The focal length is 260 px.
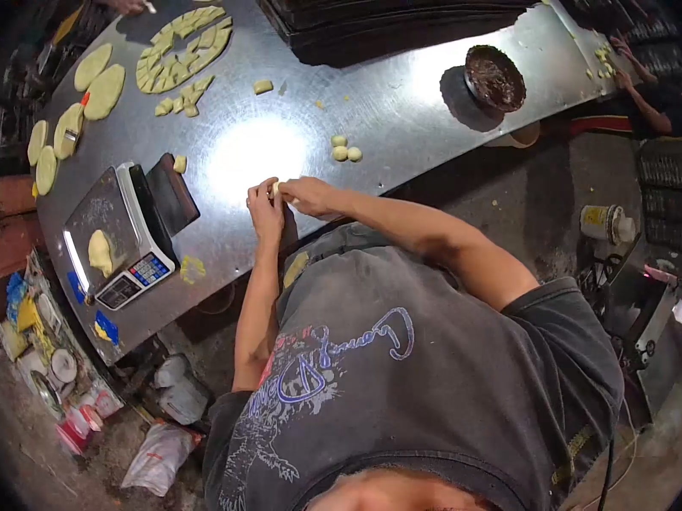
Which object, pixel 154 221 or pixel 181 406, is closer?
pixel 154 221

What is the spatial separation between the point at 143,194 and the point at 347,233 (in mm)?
587

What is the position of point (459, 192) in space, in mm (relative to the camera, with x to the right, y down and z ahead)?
(725, -389, 1459)

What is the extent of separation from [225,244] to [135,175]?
1.225ft

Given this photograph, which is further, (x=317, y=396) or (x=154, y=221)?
(x=154, y=221)

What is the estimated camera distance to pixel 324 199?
0.489 meters

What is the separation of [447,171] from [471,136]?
0.908m

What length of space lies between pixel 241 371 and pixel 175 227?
1.437 ft

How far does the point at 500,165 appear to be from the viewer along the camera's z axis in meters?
1.431

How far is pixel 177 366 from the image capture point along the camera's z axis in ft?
4.273

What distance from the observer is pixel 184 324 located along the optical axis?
1.531 metres

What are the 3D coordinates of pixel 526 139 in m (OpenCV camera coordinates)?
(0.934, -0.598, 0.987)

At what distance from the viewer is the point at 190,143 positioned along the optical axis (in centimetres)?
55.4

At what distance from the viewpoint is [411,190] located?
146.3cm

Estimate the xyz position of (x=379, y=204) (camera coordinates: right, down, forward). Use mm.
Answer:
(60, -81, 406)

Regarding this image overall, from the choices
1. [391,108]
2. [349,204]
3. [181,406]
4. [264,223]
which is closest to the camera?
[349,204]

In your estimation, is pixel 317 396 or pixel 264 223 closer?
pixel 317 396

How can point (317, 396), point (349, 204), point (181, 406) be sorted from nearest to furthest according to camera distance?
point (317, 396) < point (349, 204) < point (181, 406)

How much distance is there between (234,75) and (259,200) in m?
0.369

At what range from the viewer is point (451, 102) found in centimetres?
56.3

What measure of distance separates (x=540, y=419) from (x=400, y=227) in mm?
320

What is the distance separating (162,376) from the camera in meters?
1.211

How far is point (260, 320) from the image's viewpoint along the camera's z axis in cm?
42.0
